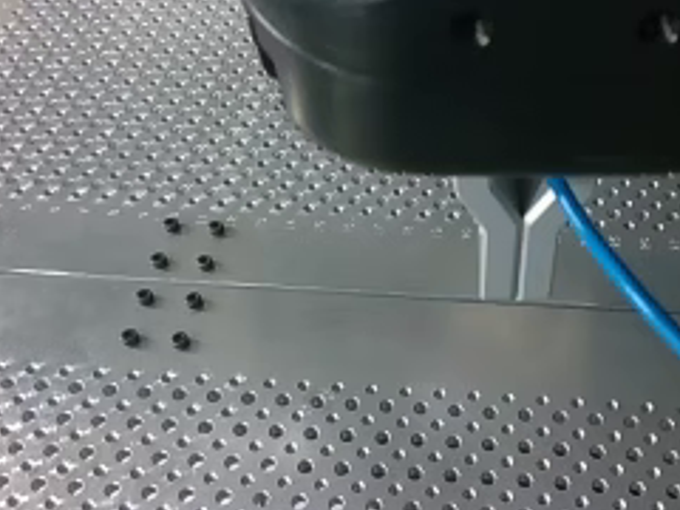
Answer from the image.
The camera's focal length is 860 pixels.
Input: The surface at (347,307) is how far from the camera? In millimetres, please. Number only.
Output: 542
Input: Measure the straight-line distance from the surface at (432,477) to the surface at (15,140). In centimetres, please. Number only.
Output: 40.2
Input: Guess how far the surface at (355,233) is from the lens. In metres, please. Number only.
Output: 0.580
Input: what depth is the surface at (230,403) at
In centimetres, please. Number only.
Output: 50.6
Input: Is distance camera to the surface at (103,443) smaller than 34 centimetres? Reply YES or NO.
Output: NO
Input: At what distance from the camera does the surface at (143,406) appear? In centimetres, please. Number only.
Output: 51.1
